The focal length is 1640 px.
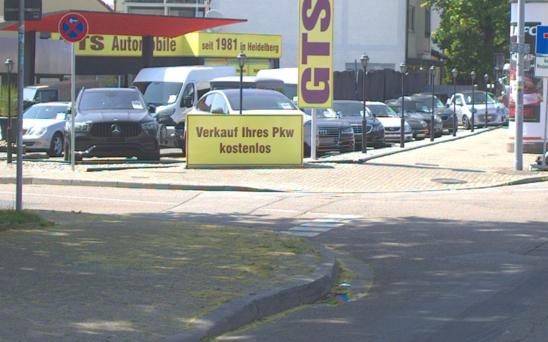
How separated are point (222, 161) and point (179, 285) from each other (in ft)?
68.3

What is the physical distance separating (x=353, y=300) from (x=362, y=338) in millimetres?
2342

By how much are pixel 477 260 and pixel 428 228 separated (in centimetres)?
341

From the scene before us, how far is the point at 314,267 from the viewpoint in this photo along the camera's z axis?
14234 millimetres

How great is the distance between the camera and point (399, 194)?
1070 inches

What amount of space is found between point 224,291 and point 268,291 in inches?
15.1

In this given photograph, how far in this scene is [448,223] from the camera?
20.0m

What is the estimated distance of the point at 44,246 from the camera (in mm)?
15113

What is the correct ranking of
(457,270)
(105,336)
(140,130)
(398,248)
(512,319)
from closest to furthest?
(105,336), (512,319), (457,270), (398,248), (140,130)

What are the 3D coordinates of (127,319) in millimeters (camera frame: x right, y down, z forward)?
(-993, 999, 11165)

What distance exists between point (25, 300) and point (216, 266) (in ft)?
9.24

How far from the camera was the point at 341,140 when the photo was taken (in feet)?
135

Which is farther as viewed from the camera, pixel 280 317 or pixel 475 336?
pixel 280 317

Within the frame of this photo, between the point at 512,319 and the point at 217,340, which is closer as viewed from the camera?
the point at 217,340

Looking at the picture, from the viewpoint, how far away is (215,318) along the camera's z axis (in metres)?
11.4

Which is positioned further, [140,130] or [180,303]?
[140,130]

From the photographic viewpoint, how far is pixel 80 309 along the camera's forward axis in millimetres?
11357

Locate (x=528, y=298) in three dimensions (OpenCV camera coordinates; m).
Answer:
(2.05, 1.02, 13.22)

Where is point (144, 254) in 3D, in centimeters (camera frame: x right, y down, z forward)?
(-115, 74, 1463)

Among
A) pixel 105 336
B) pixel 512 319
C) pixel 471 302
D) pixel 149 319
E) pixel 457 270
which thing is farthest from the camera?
pixel 457 270

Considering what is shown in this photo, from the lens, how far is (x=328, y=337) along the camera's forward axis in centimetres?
1112

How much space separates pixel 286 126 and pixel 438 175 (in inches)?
133

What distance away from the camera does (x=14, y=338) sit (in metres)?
10.1
